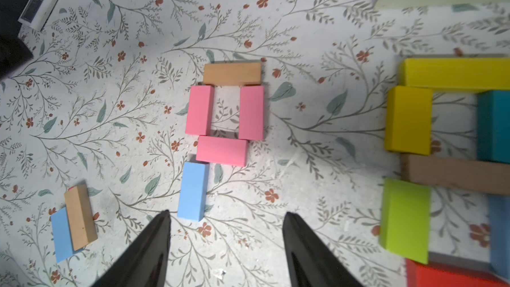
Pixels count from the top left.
> Left/right offset of the blue block at [191, 208] with respect to the end effector? (Unit: centimetres) A rough figure will do.
left 5 centimeters
> How far do the fingertips need to slide left or right to match up with the pink brick at [200, 103]? (Unit: centimetres) A rough figure will do.
left 4 centimeters
> What forward advance puts the fingertips level with the yellow brick at [408, 101]? (Unit: centimetres) A rough figure will do.
11 centimeters
> How far does the arm still need to advance before the fingertips are even with the pink brick at [200, 103]? (Unit: centimetres) A rough figure will do.
16 centimeters
> Quick one: lateral offset from the jaws to the yellow brick at [408, 101]? (Unit: centimetres) A rough figure will do.
right 17 centimeters
> What's the approach distance from the fingertips to the blue block at [191, 208]? (Unit: centimetres) A rough figure will do.
9 centimeters
